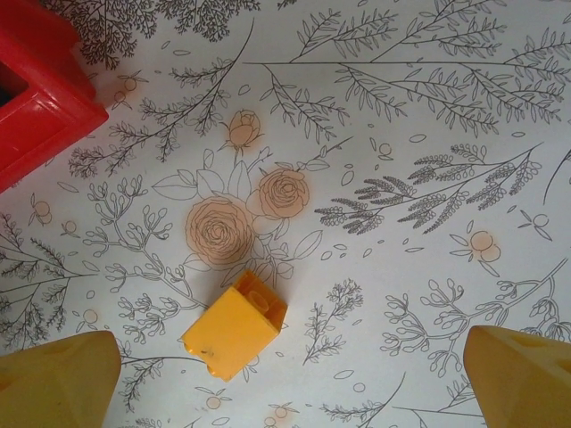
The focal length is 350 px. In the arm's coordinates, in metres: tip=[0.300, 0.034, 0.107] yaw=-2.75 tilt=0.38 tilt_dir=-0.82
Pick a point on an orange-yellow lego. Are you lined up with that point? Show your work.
Orange-yellow lego: at (243, 321)
Where the gripper would land: (314, 265)
Gap right in the picture: about -0.031 m
Gap up in the picture: about -0.020 m
Picture right, in the arm's axes = (cos(yaw), sin(yaw)) = (cos(-2.75), sin(-2.75)) = (-0.924, -0.382)
Picture up, in the arm's axes = (-sin(yaw), cos(yaw)) = (0.382, -0.924)
Move = gap right * picture right + gap up * picture up = -0.031 * (-0.924, -0.382) + (-0.020) * (0.382, -0.924) = (0.021, 0.030) m
Target = tip + move = (0.300, 0.034) + (0.021, 0.030) = (0.321, 0.064) m
Length of the move = sqrt(0.021^2 + 0.030^2) = 0.037 m
Lined up (within 0.02 m)? 0.037 >= 0.02, so no
